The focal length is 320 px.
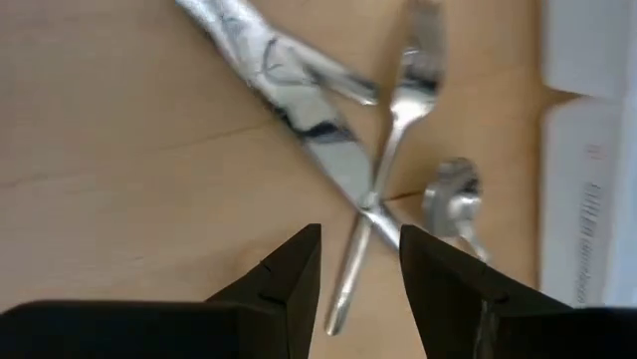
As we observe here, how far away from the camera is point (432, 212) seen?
157 mm

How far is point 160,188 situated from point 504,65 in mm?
174

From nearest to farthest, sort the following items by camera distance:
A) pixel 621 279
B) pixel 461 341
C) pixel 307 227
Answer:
pixel 461 341 → pixel 307 227 → pixel 621 279

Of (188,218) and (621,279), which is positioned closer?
(188,218)

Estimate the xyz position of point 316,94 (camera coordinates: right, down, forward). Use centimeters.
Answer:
(-0.2, -3.7, 13.5)

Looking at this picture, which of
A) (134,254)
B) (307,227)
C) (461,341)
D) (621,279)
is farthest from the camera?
(621,279)

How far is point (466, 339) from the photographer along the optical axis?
6.2cm

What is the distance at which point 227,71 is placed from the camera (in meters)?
0.121

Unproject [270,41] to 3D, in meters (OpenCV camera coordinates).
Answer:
(-0.019, -0.054, 0.121)

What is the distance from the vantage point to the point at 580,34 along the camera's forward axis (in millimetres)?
143

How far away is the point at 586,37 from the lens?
0.141m

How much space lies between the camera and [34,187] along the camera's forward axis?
0.111m

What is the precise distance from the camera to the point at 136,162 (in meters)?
0.120

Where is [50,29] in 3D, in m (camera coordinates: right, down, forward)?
(-0.085, -0.048, 0.100)

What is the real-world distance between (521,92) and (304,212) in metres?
0.135

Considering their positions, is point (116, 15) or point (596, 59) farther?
point (596, 59)

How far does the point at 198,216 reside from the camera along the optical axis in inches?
5.26

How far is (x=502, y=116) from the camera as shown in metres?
0.174

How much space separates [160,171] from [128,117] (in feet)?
0.072

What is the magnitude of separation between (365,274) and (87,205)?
0.130m

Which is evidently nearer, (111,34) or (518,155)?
(111,34)

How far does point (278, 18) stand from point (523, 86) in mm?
136

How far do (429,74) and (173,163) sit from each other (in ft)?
0.389
